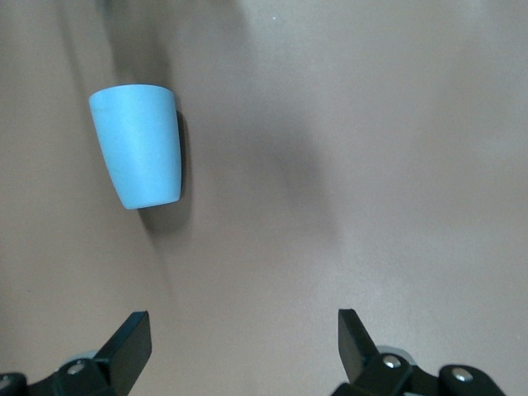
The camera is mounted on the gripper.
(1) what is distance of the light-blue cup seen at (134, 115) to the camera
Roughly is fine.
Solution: Roughly 28cm
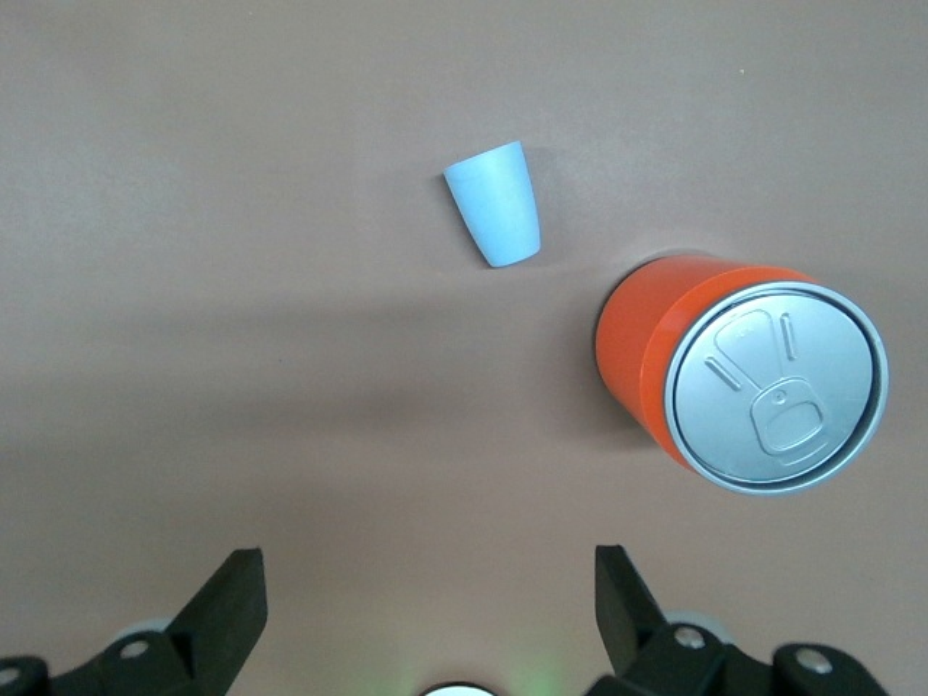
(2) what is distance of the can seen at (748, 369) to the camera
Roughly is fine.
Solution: Roughly 40cm
